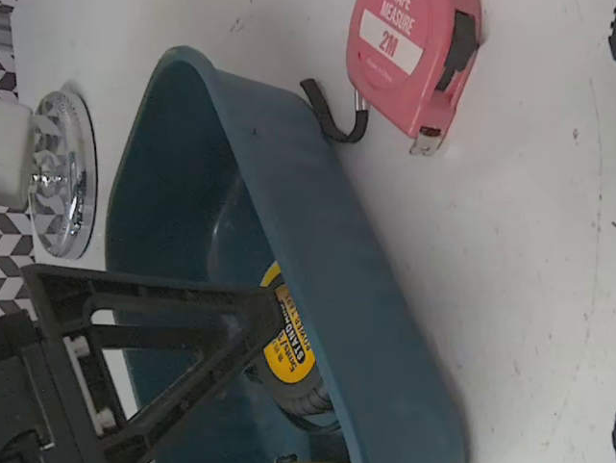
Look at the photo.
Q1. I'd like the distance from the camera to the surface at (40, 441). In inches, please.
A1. 7.3 in.

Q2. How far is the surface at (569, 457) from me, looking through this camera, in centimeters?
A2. 20.3 cm.

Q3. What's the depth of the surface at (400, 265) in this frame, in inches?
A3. 10.5 in.

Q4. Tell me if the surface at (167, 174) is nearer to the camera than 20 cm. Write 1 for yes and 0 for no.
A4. 0

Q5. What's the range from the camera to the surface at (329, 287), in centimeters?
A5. 23.0 cm.

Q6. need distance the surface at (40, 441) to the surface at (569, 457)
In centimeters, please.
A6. 16.3 cm.

